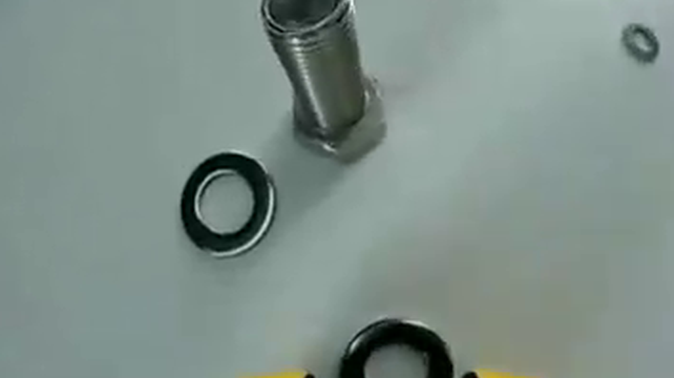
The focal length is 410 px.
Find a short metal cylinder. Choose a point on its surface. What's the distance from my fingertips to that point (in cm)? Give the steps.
Where the fingertips would meet: pixel (376, 354), depth ≈ 12.4 cm
Short metal cylinder: pixel (308, 6), depth ≈ 7.4 cm
Ahead = object depth - fingertip depth = 7.4 - 12.4 = -5.0 cm
Right of the fingertips ≈ -1.3 cm
Down from the fingertips ≈ -8.9 cm
Total distance = √(ahead² + right² + down²) = √((-5.0)² + (-1.3)² + (-8.9)²) = 10.3 cm
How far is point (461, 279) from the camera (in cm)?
12.8
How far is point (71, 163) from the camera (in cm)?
13.8
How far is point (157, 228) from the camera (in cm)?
13.2
